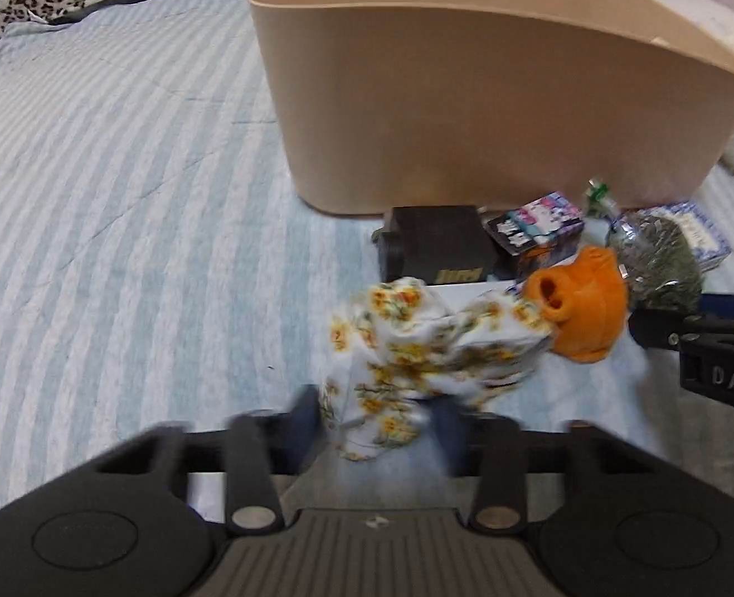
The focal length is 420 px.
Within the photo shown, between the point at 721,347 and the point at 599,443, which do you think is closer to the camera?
the point at 599,443

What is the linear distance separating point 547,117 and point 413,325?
0.11 meters

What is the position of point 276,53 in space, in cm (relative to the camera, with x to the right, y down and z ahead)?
(-3.6, -9.5, 13.9)

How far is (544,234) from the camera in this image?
0.18 metres

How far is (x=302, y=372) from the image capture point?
162mm

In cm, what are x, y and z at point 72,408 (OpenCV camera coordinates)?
(-13.1, 4.9, 14.6)

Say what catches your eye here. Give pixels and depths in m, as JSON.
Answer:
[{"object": "floral cloth", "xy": [421, 355], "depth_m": 0.126}, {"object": "orange plush", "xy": [579, 302], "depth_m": 0.153}, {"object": "tan bin", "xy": [487, 99], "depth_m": 0.147}, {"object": "black box", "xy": [434, 246], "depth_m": 0.166}, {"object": "striped bedspread", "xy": [97, 210], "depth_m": 0.214}, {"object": "cartoon box", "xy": [537, 225], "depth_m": 0.180}]

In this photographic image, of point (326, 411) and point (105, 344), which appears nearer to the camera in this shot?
point (326, 411)

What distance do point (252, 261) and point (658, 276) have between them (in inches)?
7.69

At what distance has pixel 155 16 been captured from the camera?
45.1 centimetres

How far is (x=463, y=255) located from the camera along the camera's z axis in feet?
0.54

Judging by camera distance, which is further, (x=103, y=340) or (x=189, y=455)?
(x=103, y=340)

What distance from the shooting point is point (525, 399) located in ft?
0.52

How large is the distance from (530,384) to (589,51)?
0.14 metres

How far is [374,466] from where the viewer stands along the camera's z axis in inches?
5.57

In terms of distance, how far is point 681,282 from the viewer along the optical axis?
0.522ft

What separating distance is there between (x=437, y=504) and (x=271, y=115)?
0.26 meters

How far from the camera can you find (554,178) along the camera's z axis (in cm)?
18.8
